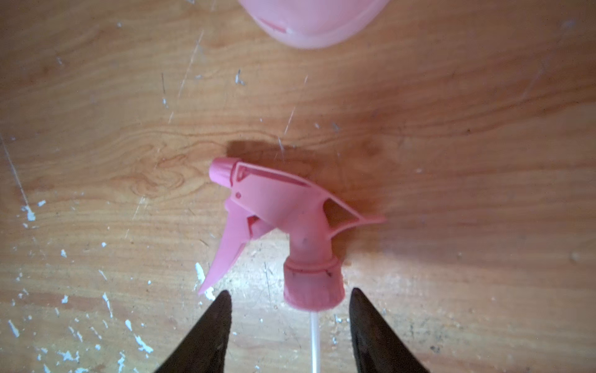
Question: How far does the spot at pixel 114,211 sit from the spot at pixel 66,165 in inches? Just the number.
Answer: 2.0

Question: What's the z-distance of the spot at pixel 66,165 from the camera in inches? Just the number.
Answer: 6.2

Question: How far is the spot at pixel 114,211 from me, looking through this camera in inches? Just the number.
Answer: 6.1

Question: Find which of the spot at pixel 128,161 and the spot at pixel 172,52 lies farther from the camera.
Answer: spot at pixel 128,161

Question: Checking: how far is the spot at pixel 145,16 from my camera right now in inches? Just the number.
Answer: 4.8

Question: please estimate depth for the spot at pixel 340,174
I need it in inches. Just the number.
Answer: 4.3

